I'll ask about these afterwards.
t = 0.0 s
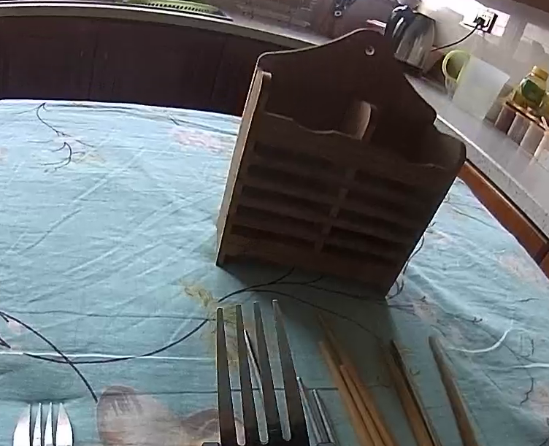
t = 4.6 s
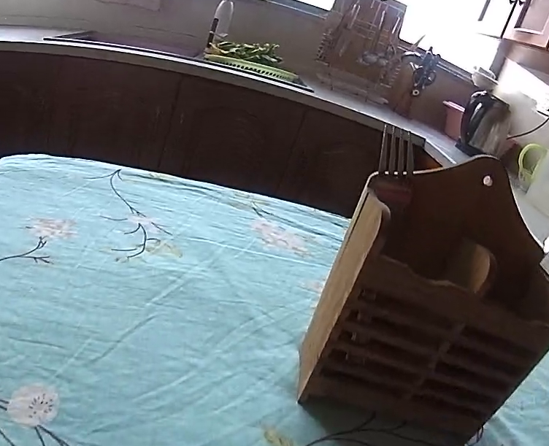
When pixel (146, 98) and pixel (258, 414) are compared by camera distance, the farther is pixel (146, 98).
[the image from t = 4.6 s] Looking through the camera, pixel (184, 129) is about 121.2 cm away.
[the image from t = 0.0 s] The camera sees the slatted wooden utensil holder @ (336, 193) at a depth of 30.9 cm.
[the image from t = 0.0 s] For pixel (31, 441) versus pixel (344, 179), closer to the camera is pixel (31, 441).
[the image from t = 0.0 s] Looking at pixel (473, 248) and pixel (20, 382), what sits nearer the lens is pixel (20, 382).
